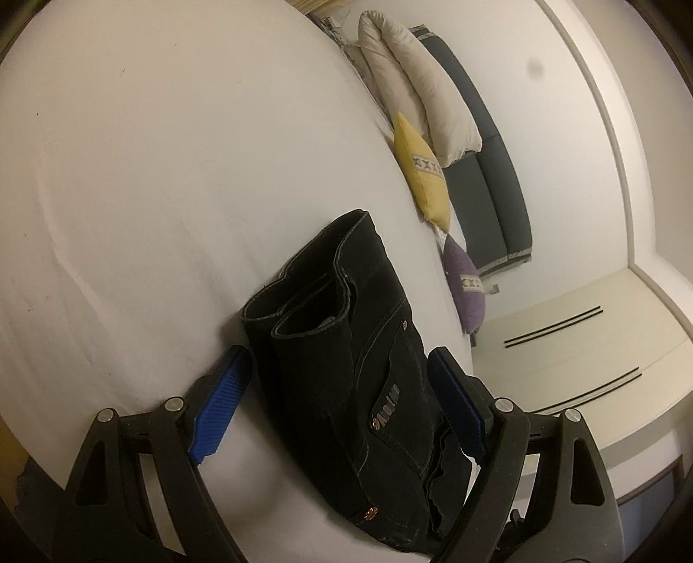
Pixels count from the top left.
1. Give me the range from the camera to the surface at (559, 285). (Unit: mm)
The surface at (559, 285) sits about 2058 millimetres away.
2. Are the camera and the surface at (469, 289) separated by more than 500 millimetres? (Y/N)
Y
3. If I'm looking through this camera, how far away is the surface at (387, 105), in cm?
It's 120.6 centimetres away.
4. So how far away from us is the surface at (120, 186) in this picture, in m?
Around 0.116 metres.
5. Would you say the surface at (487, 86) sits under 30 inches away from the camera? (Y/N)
N
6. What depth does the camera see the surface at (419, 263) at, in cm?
Somewhere near 73.6 centimetres.
